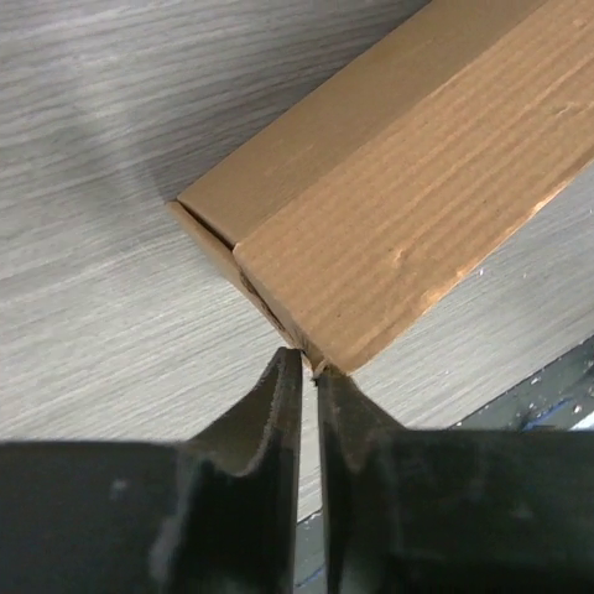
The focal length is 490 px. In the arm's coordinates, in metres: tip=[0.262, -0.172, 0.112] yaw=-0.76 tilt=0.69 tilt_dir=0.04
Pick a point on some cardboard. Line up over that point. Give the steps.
Cardboard: pixel (352, 213)
Going straight down, the gripper lands at: (203, 265)
Error right in the image ≈ 0.013 m
Error up in the image ≈ 0.044 m
Image right, in the arm's axes = (cos(yaw), sin(yaw)) = (cos(-0.76), sin(-0.76)) = (0.725, -0.689)
Image up, in the arm's axes = (-sin(yaw), cos(yaw)) = (0.689, 0.725)
Move = error right × image right + error up × image up = 0.013 × (0.725, -0.689) + 0.044 × (0.689, 0.725) = (0.040, 0.023) m
New position = tip + move = (0.262, -0.172) + (0.040, 0.023) = (0.302, -0.149) m
Length of the move = √(0.040² + 0.023²) = 0.046 m
Lined up to begin with (within 0.02 m)? 0.046 ≥ 0.02, so no
